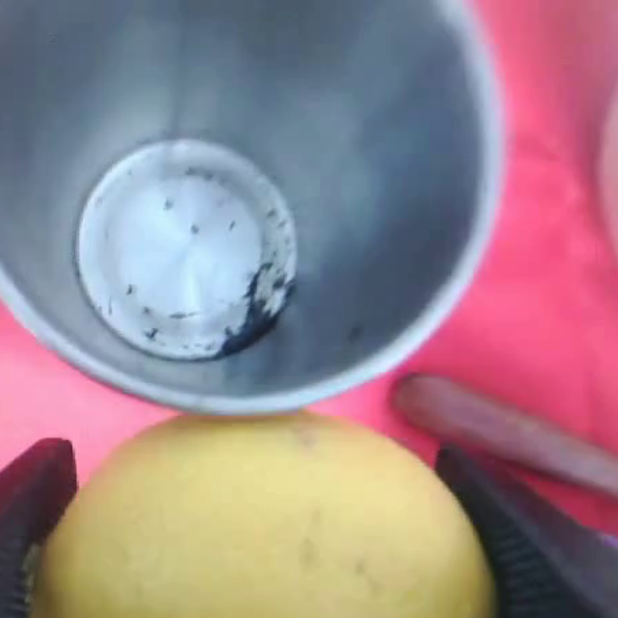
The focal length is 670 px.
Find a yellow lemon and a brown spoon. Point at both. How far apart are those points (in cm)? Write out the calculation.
Yellow lemon: pixel (261, 548), depth ~ 7.9 cm
Brown spoon: pixel (528, 438), depth ~ 17.2 cm
Gap across the image ~ 6.9 cm
Depth gap = 17.2 - 7.9 = 9.3 cm
Total distance = sqrt(gap across the image**2 + depth gap**2) = sqrt(6.9**2 + 9.3**2) = 11.6 cm
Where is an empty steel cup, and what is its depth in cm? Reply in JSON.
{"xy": [215, 205], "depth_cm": 16.9}
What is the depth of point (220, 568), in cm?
7.8
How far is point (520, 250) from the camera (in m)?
0.182
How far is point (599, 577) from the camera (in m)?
0.076
